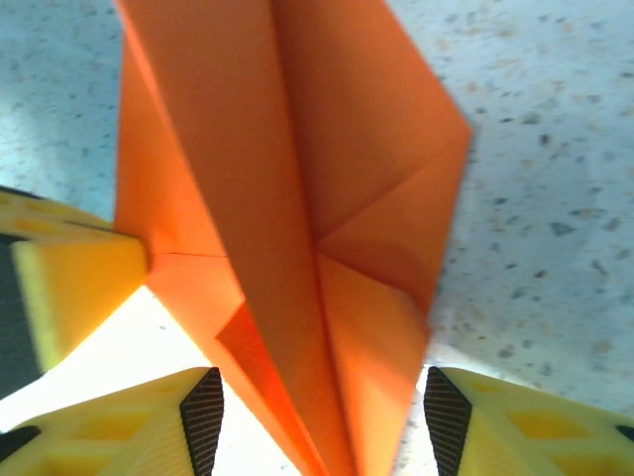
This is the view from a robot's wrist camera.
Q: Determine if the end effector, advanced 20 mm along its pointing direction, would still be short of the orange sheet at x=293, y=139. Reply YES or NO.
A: YES
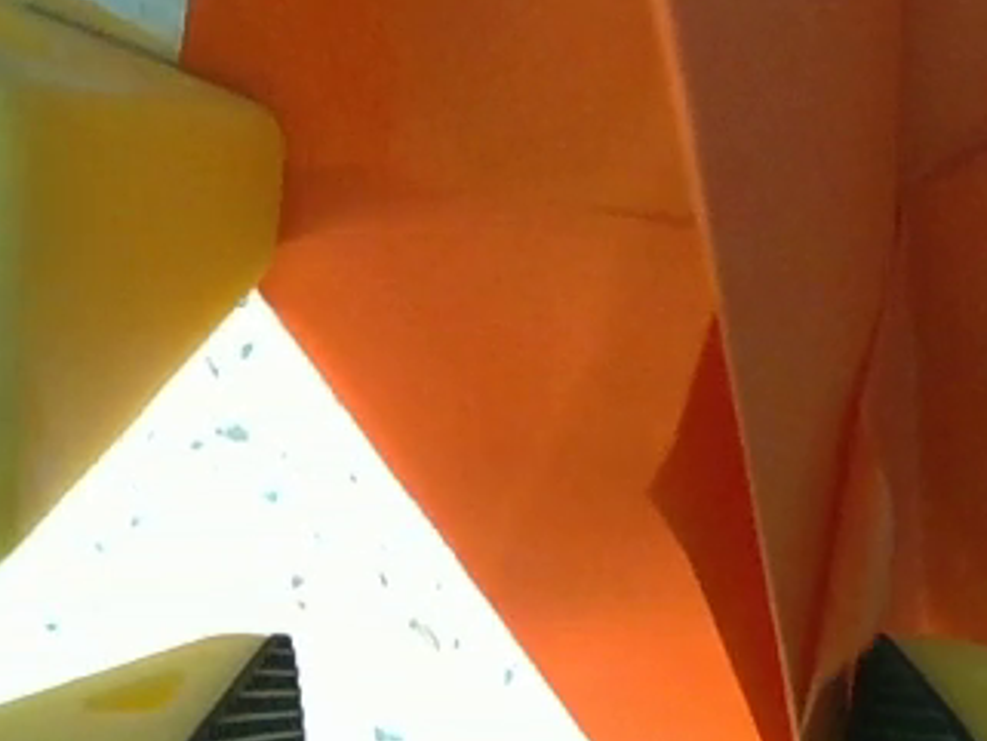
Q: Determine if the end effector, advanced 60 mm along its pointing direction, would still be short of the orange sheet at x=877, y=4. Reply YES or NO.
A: NO
